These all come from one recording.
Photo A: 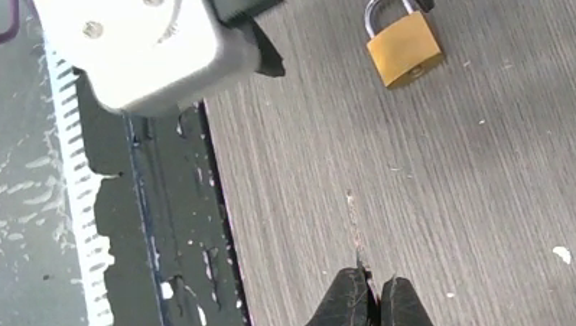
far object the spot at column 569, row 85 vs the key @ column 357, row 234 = key @ column 357, row 234
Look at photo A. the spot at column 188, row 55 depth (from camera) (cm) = 17
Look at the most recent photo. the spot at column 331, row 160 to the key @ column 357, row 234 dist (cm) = 5
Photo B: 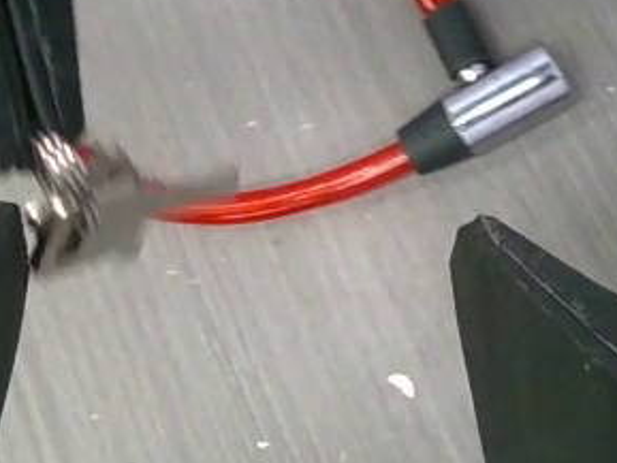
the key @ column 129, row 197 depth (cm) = 14
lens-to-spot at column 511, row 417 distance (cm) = 12
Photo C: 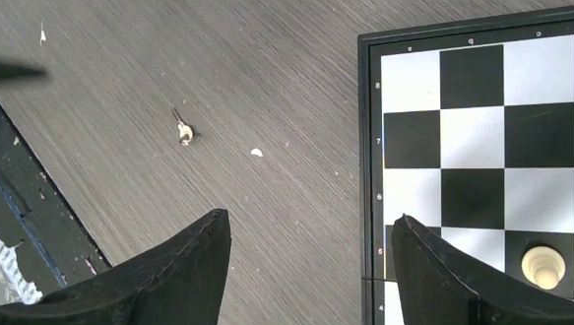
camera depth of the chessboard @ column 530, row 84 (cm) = 23
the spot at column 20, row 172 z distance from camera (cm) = 48
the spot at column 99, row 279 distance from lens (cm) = 9
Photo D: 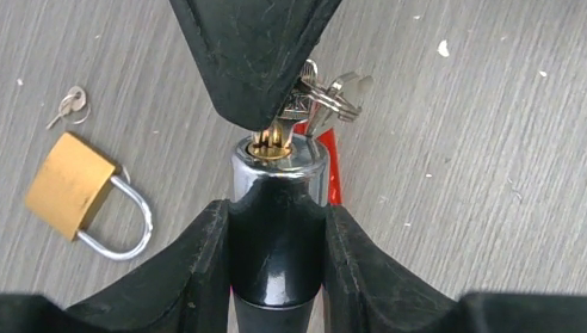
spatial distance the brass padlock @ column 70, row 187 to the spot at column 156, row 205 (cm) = 6
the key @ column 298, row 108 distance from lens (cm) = 13
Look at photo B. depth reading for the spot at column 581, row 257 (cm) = 33
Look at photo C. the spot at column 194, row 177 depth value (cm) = 37
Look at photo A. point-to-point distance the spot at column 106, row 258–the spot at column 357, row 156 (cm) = 20
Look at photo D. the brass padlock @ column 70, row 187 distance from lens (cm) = 37
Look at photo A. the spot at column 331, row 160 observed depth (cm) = 38
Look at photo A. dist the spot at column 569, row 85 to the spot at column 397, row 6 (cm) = 11
